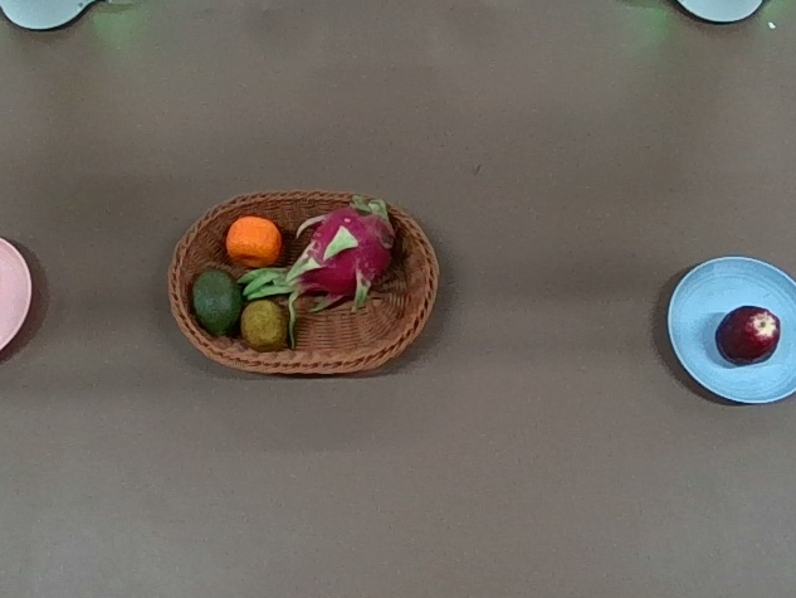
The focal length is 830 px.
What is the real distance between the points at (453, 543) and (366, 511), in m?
0.113
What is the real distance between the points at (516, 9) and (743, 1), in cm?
33.9
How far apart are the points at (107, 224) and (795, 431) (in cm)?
96.3
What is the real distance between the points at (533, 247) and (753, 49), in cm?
47.8
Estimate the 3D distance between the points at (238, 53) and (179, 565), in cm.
74.5
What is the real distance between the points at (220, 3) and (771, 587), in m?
1.122
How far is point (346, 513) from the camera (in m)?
1.029
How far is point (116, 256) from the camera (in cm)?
115.9
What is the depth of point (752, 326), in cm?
101.7
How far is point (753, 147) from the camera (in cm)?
120.3
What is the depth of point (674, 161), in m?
1.191
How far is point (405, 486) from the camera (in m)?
1.039
